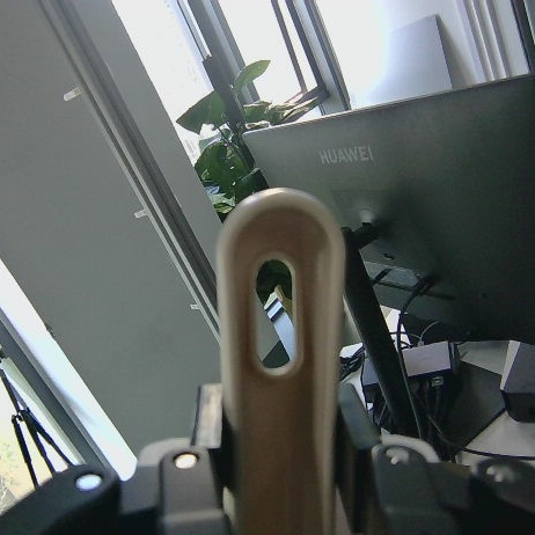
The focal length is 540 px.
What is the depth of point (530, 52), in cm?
251.3
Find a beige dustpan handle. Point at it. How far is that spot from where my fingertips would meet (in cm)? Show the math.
Where the fingertips would meet: pixel (278, 407), depth ≈ 15.9 cm
Beige dustpan handle: pixel (280, 410), depth ≈ 13.7 cm
Ahead = object depth − fingertip depth = 13.7 − 15.9 = -2.2 cm
Right of the fingertips ≈ -0.1 cm
Down from the fingertips ≈ -0.5 cm
Straight-line distance = √(ahead² + right² + down²) = √((-2.2)² + (-0.1)² + (-0.5)²) = 2.3 cm
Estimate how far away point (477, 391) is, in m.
0.80
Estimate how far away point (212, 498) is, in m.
0.09
